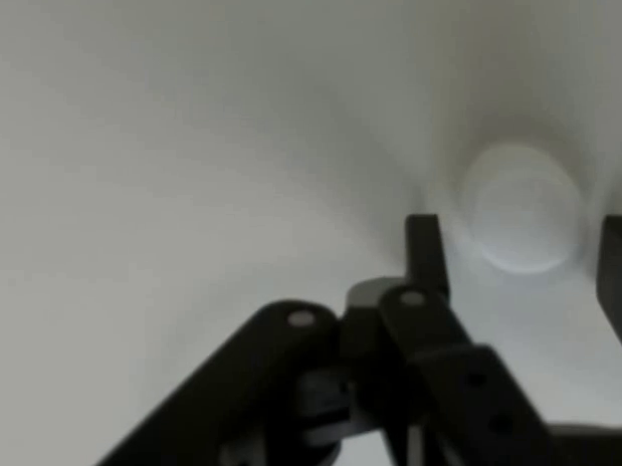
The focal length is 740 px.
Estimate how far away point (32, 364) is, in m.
0.182
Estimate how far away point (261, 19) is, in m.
0.160
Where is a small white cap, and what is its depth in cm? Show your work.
Location: (522, 200)
Edges: (522, 145), (522, 273)
Apparent span = 273 − 145 = 128 px
Actual span ≈ 2.9 cm
Depth = focal length × actual span / apparent span = 740 × 2.9 / 128 = 16.8 cm
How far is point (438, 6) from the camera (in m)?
0.157
